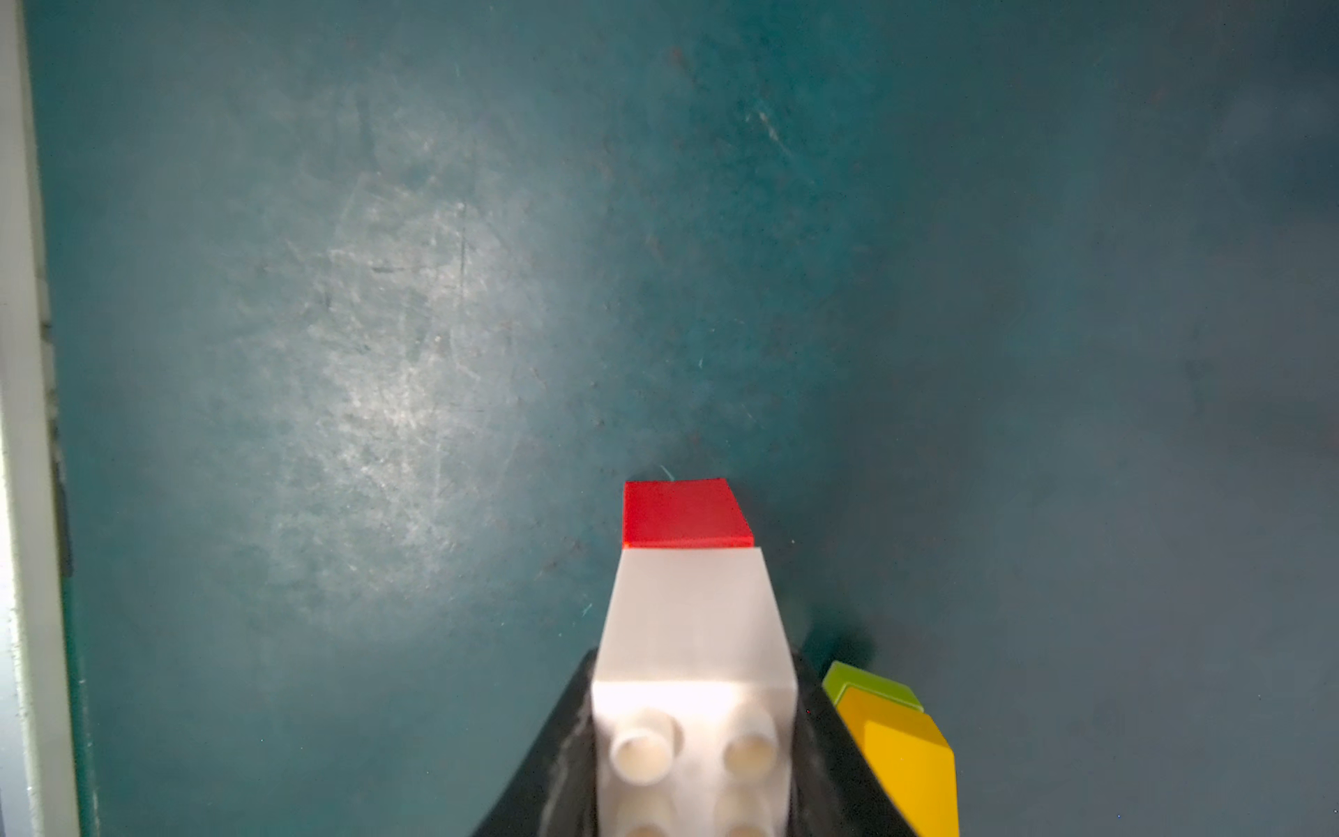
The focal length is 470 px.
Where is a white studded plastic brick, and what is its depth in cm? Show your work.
Pixel: (694, 672)
Edge pixels: (591, 692), (796, 692)
Size in pixels = 796 - 591 = 205 px
True size ~ 3.2 cm
Depth = focal length * true size / size in pixels = 470 * 3.2 / 205 = 7.3 cm
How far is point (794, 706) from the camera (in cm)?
8.1
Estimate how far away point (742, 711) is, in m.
0.072
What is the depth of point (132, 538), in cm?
13.3
